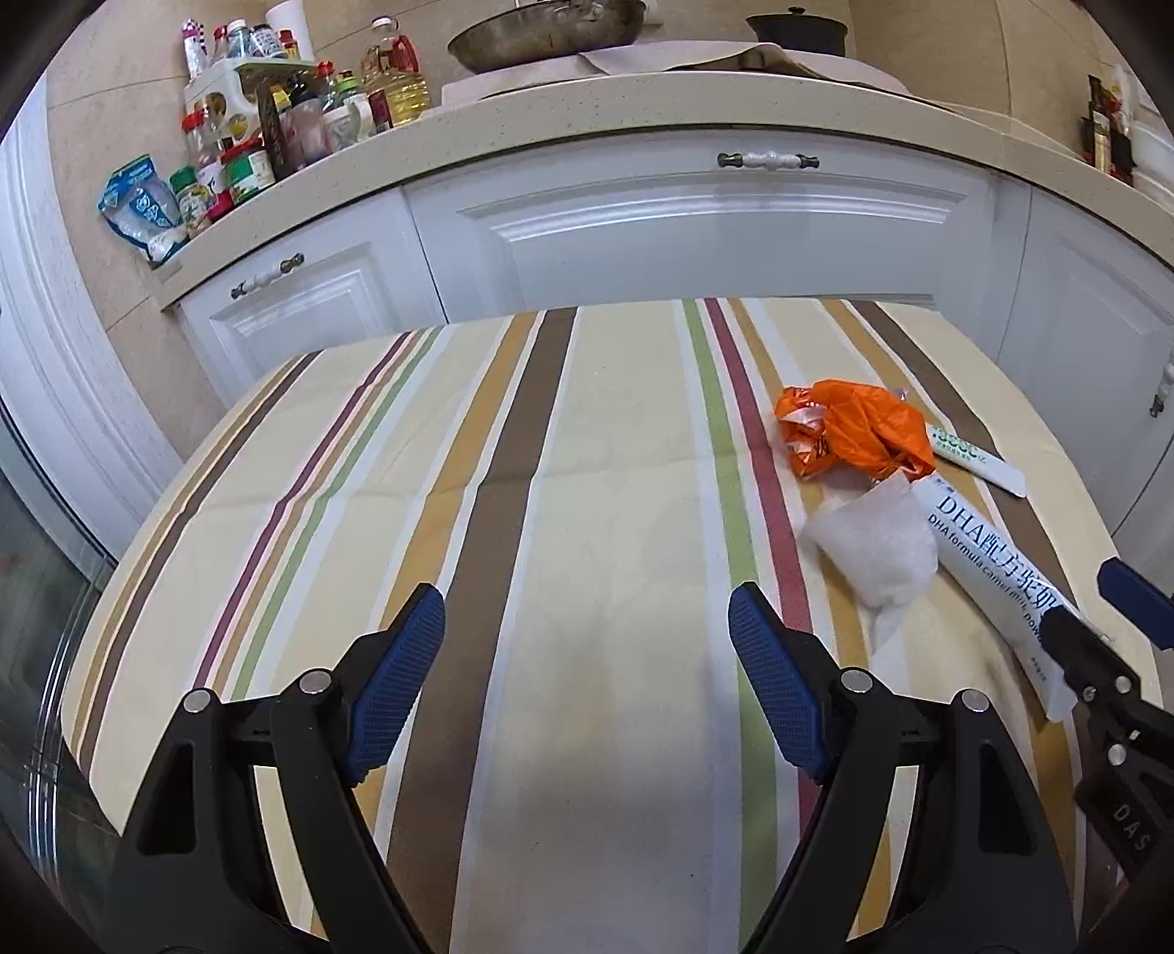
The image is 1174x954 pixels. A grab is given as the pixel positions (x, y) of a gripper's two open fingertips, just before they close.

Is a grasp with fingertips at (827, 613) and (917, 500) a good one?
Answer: Yes

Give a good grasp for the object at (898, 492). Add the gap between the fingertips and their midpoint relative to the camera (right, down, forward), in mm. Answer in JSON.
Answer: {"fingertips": [[834, 492], [927, 635]], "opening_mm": 75, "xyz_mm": [114, 32, 148]}

